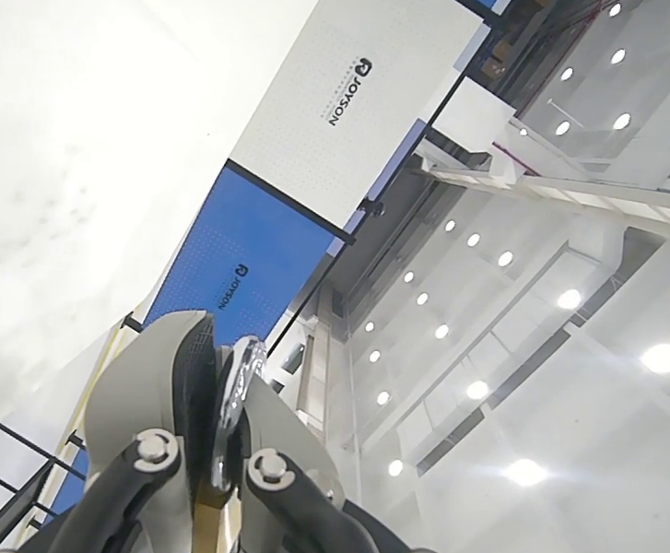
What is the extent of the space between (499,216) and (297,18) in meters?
10.557

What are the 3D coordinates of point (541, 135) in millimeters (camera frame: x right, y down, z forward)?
(3534, -2399, 9160)

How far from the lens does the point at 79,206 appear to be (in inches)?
9.67

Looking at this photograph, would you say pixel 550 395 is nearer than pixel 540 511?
No

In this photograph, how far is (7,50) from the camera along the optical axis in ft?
0.444

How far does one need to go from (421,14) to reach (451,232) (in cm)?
842.6

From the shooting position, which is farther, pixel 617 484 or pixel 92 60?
pixel 617 484

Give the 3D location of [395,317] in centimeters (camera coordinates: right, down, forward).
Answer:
(139.7, 97.7, 1093.5)

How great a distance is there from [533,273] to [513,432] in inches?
116.74

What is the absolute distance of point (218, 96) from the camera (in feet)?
1.321

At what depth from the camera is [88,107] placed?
201mm

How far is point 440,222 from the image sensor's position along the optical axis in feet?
37.853

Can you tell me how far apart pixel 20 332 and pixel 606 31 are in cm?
1227.6

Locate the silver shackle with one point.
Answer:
[235, 394]

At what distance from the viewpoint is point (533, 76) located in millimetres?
11179

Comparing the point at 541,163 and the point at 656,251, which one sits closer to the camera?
the point at 656,251

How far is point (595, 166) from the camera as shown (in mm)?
8787

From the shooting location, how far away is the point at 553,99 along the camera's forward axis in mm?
10177
